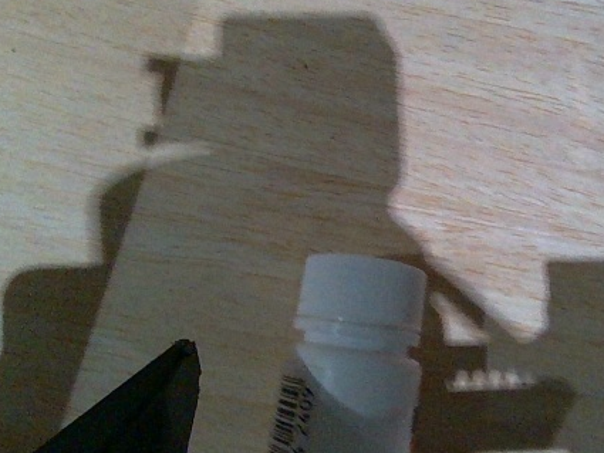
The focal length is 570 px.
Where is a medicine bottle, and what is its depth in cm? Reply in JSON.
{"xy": [341, 429], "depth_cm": 9.5}
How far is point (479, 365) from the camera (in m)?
0.132
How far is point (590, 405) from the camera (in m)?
0.131
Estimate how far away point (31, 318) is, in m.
0.135
